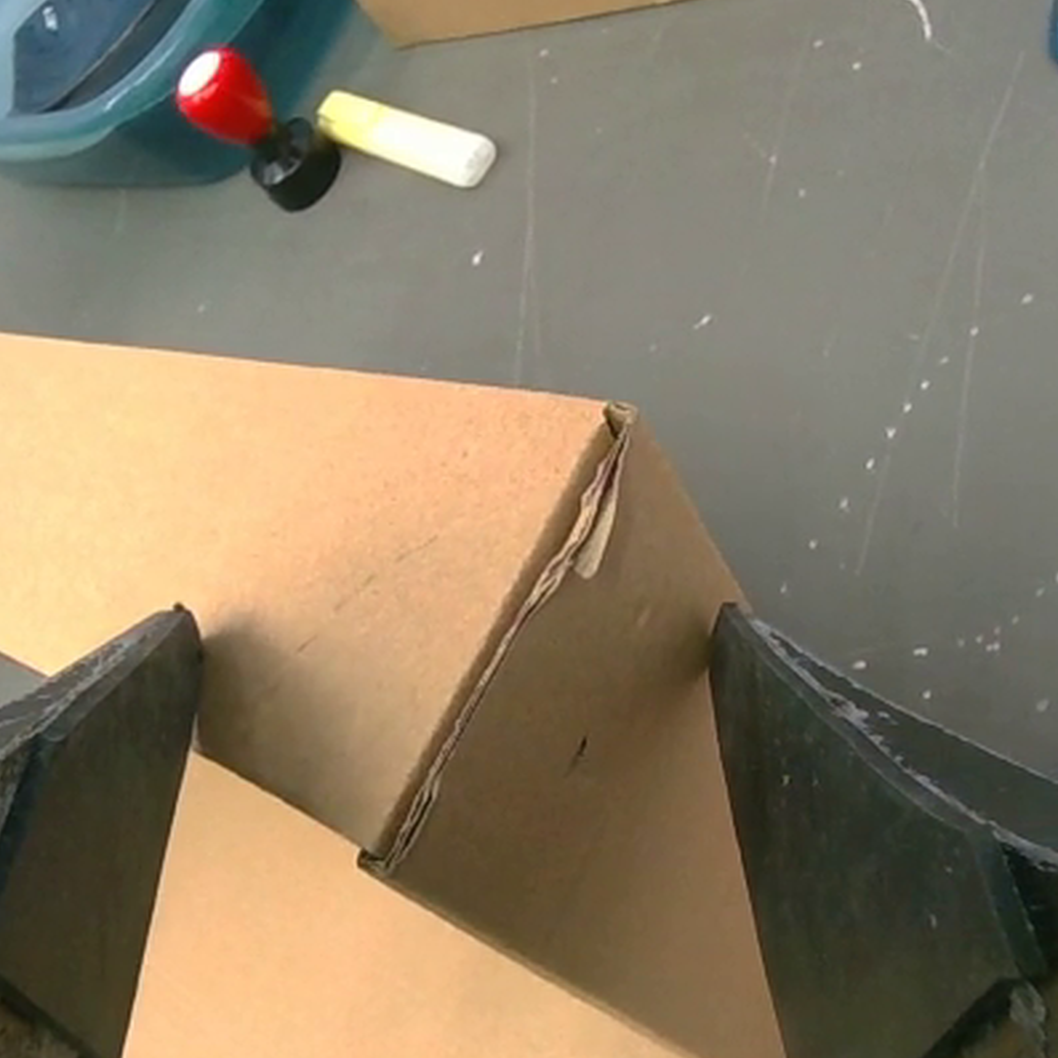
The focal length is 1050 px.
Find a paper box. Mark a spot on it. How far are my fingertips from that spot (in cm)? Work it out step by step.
Where the fingertips would meet: at (458, 636), depth: about 14.9 cm
Paper box: at (451, 590), depth: about 12.5 cm
Forward = object depth - fingertip depth = 12.5 - 14.9 = -2.4 cm
Right of the fingertips: about 0.0 cm
Down from the fingertips: about -0.9 cm
Straight-line distance = sqrt(forward^2 + right^2 + down^2) = sqrt((-2.4)^2 + 0.0^2 + (-0.9)^2) = 2.6 cm
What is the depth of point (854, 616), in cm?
28.2
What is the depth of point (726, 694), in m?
0.142
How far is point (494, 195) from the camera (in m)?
0.434
